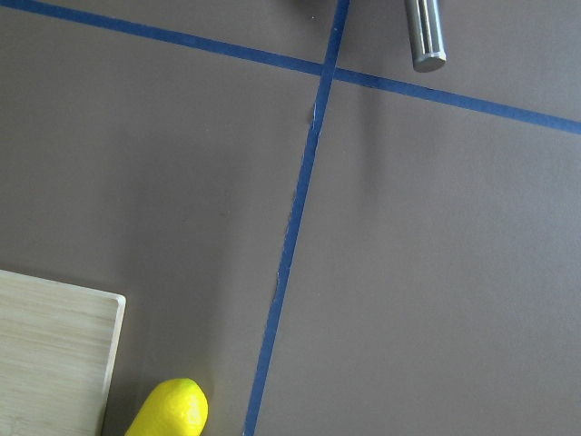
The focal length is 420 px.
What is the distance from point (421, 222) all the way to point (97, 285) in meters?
0.288

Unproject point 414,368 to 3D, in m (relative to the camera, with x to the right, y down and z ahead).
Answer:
(0.109, 0.134, 0.372)

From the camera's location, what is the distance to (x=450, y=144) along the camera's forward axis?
0.367 meters

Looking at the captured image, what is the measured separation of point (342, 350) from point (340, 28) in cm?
28.0

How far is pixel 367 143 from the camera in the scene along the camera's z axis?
1.200ft

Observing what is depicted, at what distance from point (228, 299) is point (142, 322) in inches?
3.07

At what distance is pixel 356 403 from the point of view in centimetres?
37.1

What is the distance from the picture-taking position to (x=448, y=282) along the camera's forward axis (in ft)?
1.215

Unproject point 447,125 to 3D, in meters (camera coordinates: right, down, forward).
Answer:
(0.136, -0.079, 0.367)

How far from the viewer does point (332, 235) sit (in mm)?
367

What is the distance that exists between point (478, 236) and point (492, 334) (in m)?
0.088

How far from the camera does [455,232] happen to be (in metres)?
0.369

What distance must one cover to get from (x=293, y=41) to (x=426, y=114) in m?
0.132

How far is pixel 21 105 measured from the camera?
361 mm

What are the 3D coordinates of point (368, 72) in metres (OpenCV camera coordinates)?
(0.066, -0.125, 0.364)

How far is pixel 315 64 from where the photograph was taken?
1.192ft

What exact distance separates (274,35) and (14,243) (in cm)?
28.8

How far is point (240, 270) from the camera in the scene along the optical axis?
0.367 meters
